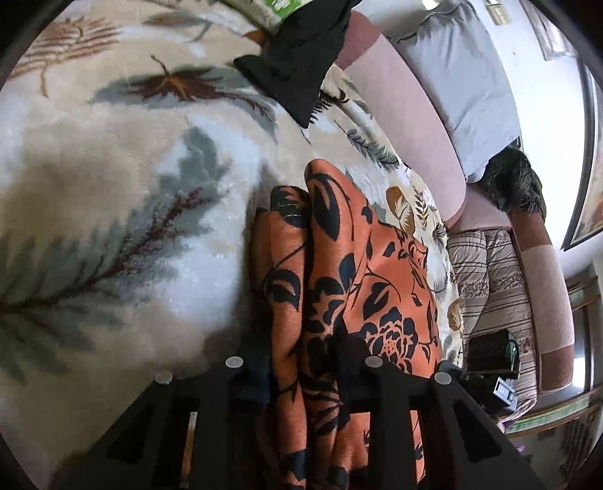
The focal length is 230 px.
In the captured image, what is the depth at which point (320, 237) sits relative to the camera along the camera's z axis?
3.98 inches

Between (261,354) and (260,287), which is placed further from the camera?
(260,287)

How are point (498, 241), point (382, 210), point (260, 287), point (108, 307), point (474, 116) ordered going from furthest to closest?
point (498, 241) → point (474, 116) → point (382, 210) → point (260, 287) → point (108, 307)

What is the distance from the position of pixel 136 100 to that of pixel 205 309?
136 mm

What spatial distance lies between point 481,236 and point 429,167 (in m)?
0.426

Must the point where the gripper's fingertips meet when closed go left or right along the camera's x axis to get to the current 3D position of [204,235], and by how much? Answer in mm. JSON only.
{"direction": "left", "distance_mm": 40}

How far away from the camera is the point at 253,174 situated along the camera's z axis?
0.387 feet

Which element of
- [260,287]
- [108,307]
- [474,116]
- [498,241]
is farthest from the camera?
[498,241]

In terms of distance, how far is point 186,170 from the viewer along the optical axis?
86 mm

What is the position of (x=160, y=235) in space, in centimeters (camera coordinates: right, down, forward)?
(-5.7, -1.0, 8.1)

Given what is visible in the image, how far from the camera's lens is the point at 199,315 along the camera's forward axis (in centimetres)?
8.8

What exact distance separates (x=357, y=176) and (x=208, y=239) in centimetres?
26.6

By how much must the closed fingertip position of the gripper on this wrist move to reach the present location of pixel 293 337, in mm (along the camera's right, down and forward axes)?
(-2, -2, -39)

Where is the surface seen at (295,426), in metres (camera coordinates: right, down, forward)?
(-0.002, 0.070, 0.078)

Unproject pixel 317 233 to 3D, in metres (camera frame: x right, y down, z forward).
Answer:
(0.008, -0.011, 0.102)

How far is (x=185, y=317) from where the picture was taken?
8.4 centimetres

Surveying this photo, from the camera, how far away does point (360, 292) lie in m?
0.137

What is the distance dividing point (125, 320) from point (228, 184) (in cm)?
7.6

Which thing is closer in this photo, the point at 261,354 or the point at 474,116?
the point at 261,354

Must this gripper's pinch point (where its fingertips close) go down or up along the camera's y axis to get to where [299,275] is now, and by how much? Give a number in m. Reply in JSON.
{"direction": "up", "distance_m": 0.028}

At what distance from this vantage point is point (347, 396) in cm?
6.8

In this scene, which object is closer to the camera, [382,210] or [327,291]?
[327,291]

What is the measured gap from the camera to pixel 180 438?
2.05 inches

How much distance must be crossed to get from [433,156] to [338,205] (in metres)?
0.598

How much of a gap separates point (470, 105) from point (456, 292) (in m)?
0.610

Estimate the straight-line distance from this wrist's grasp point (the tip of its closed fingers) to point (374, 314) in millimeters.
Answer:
48

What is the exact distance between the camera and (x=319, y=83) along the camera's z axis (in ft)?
0.849
